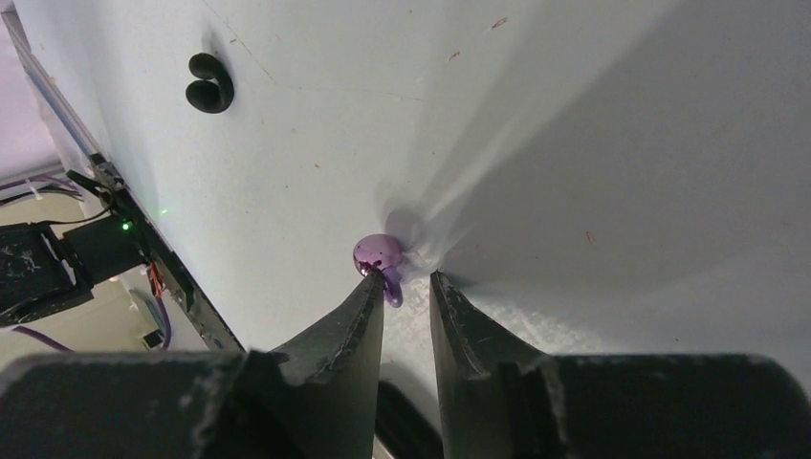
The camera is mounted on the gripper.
(1) Looking at this frame, how far are the fingertips from the black earbud seen at x=209, y=95? Reply in plain English.
Solution: The gap from the gripper tips to the black earbud seen at x=209, y=95 is around 5.1 inches.
(2) Looking at this frame, how far are the fingertips from the glossy pink-lilac earbud seen at x=376, y=253? Reply in plain English.
Solution: The gap from the gripper tips to the glossy pink-lilac earbud seen at x=376, y=253 is around 0.6 inches.
